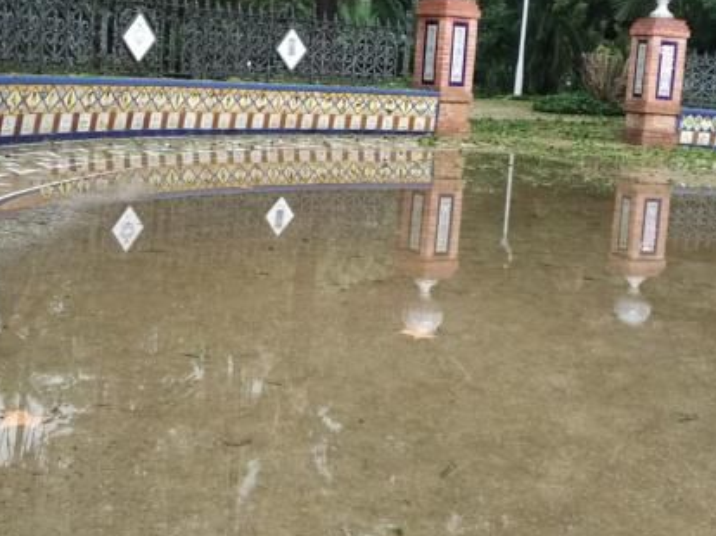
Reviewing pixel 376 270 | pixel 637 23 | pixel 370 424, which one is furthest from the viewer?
pixel 637 23

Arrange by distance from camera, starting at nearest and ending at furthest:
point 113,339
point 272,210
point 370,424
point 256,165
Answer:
point 370,424, point 113,339, point 272,210, point 256,165

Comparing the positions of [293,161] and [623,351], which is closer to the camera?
[623,351]

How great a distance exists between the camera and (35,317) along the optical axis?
6.08m

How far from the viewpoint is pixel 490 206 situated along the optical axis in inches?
455

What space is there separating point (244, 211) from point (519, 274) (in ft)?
9.47

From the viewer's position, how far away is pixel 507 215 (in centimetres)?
1097

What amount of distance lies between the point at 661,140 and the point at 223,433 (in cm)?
1697

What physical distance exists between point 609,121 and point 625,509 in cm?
2083

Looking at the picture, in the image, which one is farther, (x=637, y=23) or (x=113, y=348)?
(x=637, y=23)

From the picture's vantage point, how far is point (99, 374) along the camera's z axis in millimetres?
5182

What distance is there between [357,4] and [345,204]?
16851 millimetres

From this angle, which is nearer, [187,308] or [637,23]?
[187,308]

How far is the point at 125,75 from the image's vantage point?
53.3ft

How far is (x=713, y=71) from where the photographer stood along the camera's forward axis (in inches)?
821

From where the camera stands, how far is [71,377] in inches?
201

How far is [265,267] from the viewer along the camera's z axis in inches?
305

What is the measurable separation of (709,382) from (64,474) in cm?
317

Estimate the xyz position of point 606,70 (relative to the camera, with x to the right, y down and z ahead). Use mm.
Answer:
(6118, -4887, 28760)

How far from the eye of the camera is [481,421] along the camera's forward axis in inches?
193

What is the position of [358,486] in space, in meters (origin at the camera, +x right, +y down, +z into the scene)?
(0.00, 0.75, 4.11)

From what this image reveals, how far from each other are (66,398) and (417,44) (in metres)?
15.3

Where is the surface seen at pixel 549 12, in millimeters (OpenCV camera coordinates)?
(5051, -6743, 30720)
